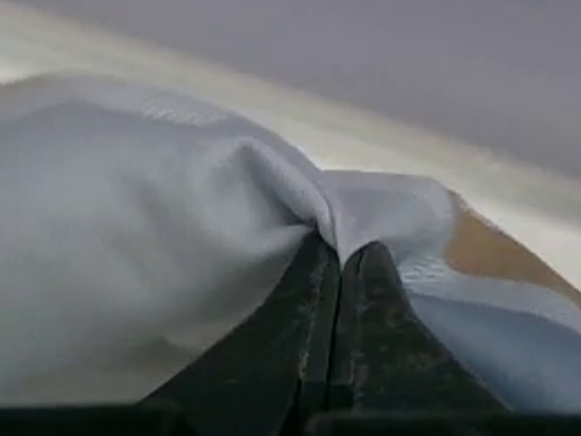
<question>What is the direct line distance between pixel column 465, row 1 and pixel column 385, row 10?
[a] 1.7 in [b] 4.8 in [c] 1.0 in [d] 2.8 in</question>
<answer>a</answer>
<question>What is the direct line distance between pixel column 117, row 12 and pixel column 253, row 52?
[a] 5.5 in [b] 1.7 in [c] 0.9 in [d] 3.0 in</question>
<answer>d</answer>
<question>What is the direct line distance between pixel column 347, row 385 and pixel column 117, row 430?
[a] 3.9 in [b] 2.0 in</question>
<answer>b</answer>
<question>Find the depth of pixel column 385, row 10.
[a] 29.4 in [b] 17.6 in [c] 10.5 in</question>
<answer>b</answer>
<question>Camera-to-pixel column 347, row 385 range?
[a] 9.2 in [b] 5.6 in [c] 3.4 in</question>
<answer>c</answer>
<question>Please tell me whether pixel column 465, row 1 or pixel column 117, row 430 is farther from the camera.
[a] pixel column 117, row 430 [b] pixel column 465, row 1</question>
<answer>b</answer>
